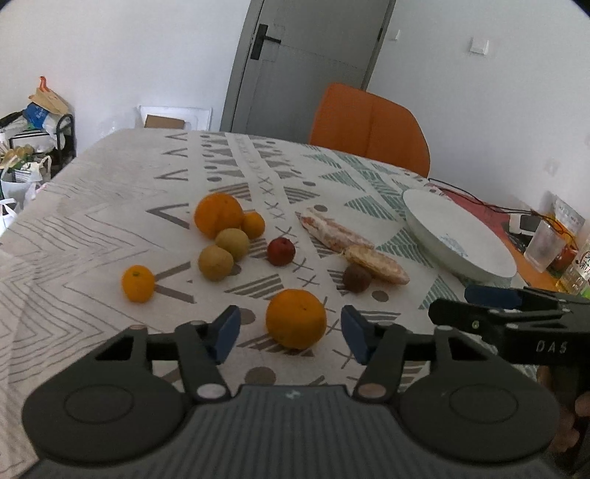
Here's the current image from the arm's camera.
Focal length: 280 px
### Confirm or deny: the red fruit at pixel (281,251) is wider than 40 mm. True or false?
false

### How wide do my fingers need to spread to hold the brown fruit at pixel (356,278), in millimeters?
25

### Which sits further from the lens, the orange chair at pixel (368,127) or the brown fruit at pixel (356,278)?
orange chair

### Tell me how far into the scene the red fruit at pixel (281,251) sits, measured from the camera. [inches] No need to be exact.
9

